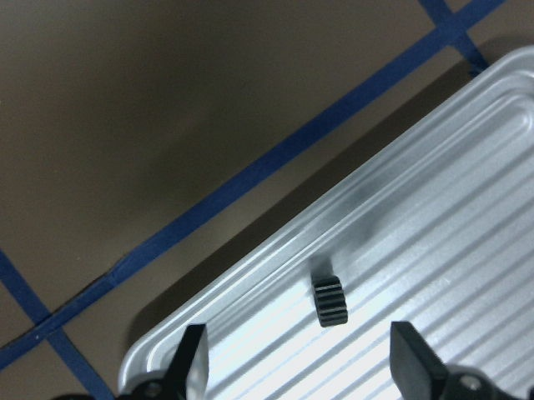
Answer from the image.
> The ribbed silver metal tray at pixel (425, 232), left of the hand or right of it?
right
> Is the gripper going to be short of the ribbed silver metal tray even after moving 0.8 in in the direction it points? True or false?
true
> What's the gripper-frame vertical offset between the gripper's line and the ribbed silver metal tray?
up: 1.5 in
